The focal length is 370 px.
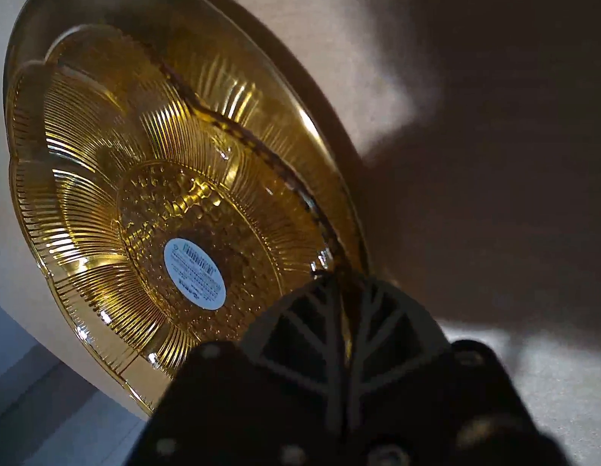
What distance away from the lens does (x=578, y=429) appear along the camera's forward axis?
0.134 metres

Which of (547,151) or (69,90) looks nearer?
(547,151)

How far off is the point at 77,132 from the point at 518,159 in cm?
17.5

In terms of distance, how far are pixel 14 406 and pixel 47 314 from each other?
6.338 ft

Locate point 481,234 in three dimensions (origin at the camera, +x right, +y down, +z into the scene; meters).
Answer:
(0.057, 0.002, 0.111)

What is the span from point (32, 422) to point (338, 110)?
2220mm

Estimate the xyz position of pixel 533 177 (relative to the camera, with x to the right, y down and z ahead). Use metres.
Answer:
(0.065, -0.014, 0.094)

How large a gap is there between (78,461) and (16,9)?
189.7 cm

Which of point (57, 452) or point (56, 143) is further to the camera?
point (57, 452)

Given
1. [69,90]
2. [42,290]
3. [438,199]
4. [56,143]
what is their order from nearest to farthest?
[438,199]
[69,90]
[56,143]
[42,290]

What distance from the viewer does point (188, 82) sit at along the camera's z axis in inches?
4.28

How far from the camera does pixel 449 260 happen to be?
122mm

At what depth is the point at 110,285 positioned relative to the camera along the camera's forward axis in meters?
0.209

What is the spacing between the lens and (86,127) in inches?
6.07

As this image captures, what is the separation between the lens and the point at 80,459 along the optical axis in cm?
151.1

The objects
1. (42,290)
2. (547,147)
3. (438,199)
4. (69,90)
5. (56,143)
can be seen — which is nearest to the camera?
(547,147)

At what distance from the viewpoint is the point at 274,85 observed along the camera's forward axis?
103mm

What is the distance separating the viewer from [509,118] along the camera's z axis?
8.9cm

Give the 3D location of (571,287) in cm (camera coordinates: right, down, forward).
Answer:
(8.5, 2.0, 10.5)

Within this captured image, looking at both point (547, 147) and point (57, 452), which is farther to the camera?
point (57, 452)

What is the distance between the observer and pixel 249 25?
0.345 ft

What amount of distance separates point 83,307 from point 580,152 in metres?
0.253

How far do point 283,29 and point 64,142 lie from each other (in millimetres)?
124
